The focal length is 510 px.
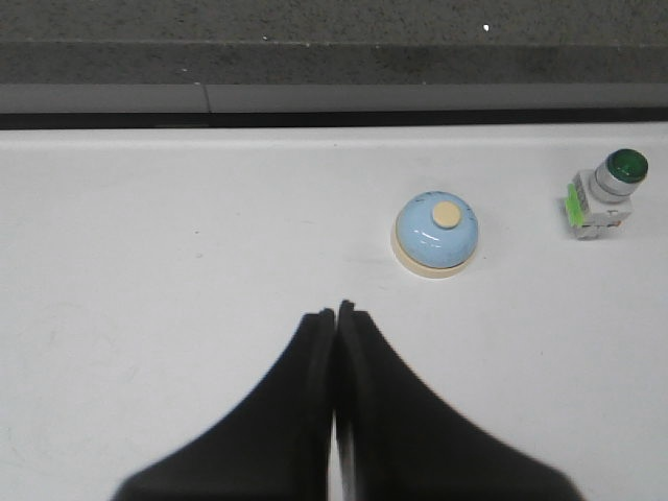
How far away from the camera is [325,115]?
1.445 feet

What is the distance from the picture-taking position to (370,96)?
41.2 centimetres

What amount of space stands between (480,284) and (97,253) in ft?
0.917

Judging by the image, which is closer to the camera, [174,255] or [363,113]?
[174,255]

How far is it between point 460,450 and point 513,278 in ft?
1.100

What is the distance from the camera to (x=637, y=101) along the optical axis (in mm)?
434

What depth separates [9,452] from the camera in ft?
1.016

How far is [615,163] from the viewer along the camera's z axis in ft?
1.090

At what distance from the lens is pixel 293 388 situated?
0.275 feet

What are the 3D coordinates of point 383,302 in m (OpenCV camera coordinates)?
(0.035, 0.054, 0.367)

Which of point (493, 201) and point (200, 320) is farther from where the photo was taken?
point (493, 201)

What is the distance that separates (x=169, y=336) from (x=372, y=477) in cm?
30.8

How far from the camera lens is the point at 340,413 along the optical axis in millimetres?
103

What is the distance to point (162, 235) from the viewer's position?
38.2 cm

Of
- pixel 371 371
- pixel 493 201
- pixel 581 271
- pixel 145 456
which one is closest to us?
pixel 371 371

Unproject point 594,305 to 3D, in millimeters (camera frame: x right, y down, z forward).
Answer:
(186, 56, 370)

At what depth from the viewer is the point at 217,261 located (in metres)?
0.374

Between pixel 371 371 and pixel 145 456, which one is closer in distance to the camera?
pixel 371 371

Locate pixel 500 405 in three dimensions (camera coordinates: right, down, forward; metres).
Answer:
(0.108, 0.116, 0.336)

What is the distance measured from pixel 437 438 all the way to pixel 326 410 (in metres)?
0.026

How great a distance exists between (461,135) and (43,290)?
344 mm

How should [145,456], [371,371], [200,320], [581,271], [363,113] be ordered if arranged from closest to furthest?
[371,371], [145,456], [200,320], [581,271], [363,113]

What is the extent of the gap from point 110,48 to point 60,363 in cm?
21.0
